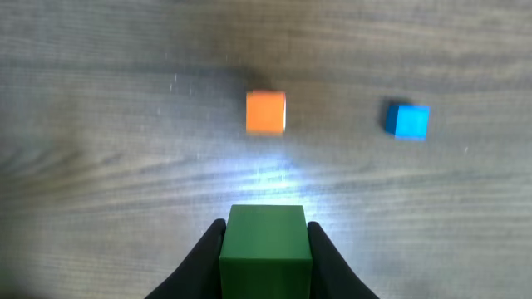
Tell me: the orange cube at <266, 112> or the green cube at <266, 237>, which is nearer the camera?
the green cube
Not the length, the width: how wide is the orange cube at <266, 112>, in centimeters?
3.0 centimeters
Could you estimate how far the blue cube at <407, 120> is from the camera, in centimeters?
23.3 centimeters
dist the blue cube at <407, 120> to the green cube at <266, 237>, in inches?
7.9 inches
